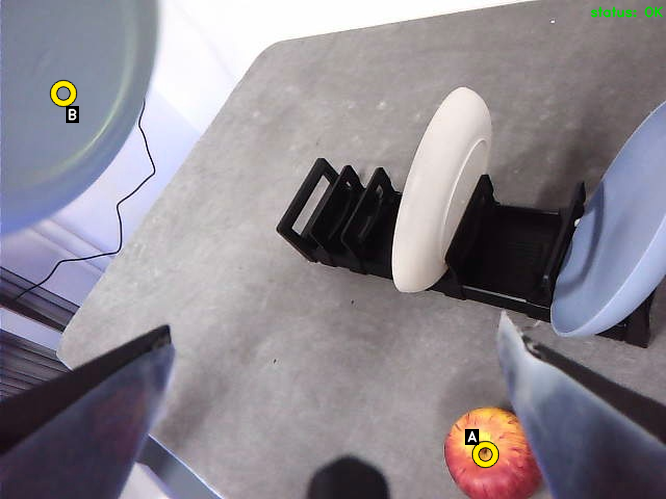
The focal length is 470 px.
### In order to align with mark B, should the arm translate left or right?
left

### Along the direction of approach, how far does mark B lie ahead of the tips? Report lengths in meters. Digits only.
0.102

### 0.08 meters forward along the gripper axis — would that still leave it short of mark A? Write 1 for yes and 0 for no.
1

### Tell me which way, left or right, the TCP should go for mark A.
right

